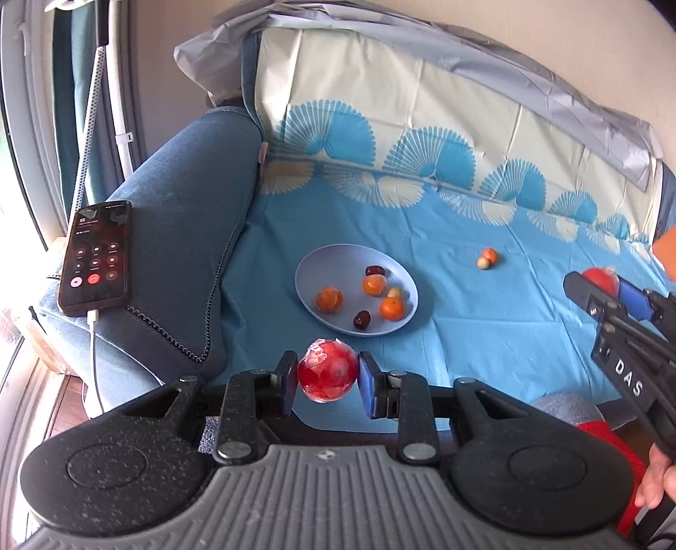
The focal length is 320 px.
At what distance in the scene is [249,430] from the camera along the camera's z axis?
68mm

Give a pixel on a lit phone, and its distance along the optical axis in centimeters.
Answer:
[96, 258], 25.6 centimeters

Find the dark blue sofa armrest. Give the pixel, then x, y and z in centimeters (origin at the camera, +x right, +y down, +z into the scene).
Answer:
(182, 220), at (-18.8, -7.9, 36.7)

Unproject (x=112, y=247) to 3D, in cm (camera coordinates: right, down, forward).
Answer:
(-22.7, -3.7, 27.1)

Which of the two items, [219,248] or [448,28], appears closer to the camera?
[219,248]

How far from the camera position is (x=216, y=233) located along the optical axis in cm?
45.1

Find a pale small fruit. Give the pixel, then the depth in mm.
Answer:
(394, 293), 505 mm

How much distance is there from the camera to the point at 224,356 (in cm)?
36.3

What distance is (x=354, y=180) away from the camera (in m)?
0.791

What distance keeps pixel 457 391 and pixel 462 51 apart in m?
0.857

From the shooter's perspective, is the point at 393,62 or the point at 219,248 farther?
the point at 393,62

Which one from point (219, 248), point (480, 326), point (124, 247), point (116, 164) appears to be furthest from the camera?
point (116, 164)

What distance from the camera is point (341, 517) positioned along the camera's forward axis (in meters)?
0.043

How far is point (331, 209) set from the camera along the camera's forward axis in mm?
697

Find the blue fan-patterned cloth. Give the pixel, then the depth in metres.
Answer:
(486,322), 0.508 metres

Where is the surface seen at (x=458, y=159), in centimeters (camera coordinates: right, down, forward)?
(36.2, -34.3, 77.8)

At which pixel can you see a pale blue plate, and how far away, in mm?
[313,271], 521 mm

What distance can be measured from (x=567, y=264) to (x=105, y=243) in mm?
990

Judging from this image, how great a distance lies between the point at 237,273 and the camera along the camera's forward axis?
0.498 meters

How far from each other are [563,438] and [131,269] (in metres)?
0.343

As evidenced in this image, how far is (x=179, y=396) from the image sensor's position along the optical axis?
83mm

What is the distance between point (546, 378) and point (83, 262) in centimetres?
67.3
